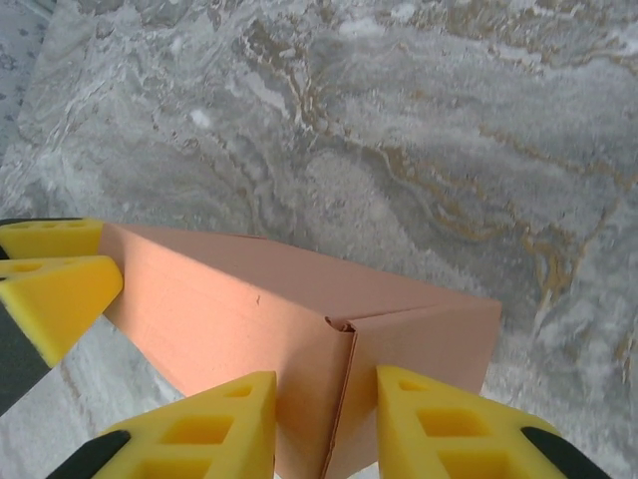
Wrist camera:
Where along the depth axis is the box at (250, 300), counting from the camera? 10 cm
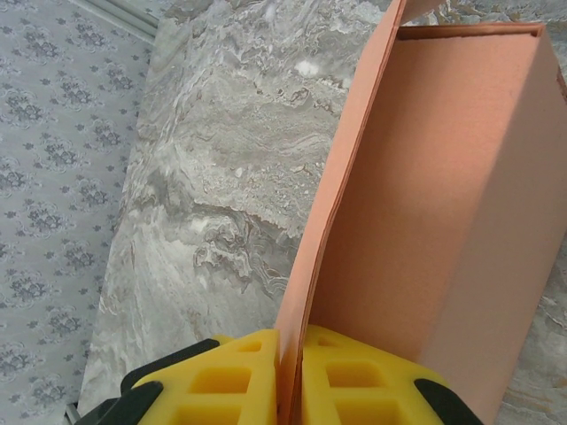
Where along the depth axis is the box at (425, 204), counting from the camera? 9 cm
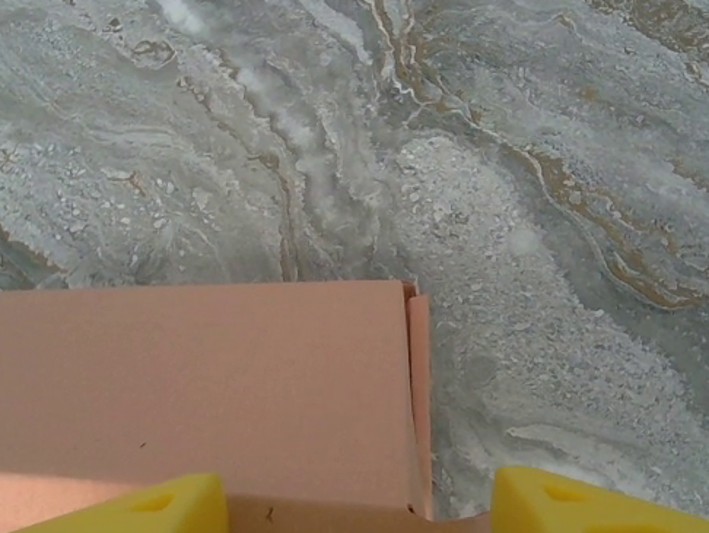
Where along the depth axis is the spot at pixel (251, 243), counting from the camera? 24 cm
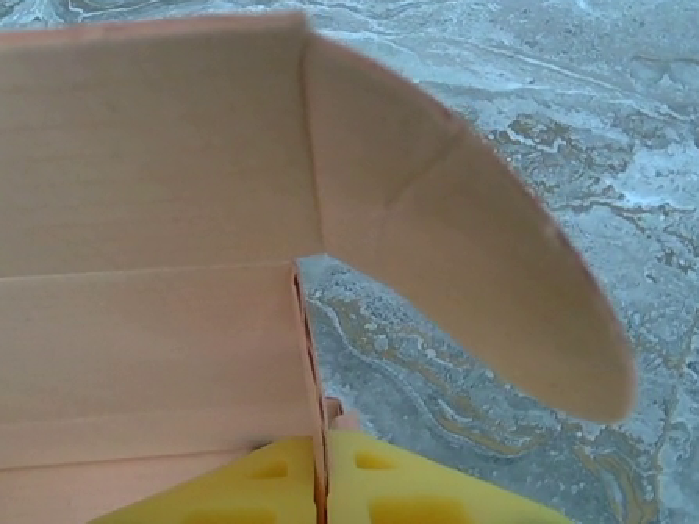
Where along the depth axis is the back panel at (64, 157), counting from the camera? 6 cm
